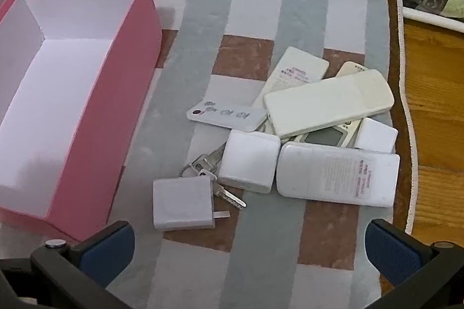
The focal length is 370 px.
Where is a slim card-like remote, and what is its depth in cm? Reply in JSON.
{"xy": [227, 114], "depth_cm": 38.7}
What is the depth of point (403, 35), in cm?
47.8
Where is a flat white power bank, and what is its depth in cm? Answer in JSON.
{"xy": [338, 175], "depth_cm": 35.2}
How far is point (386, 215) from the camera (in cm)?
35.6
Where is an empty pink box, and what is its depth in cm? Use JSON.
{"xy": [116, 114], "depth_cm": 34.9}
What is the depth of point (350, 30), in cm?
46.4
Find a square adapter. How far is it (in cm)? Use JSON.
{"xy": [247, 161], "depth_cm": 35.6}
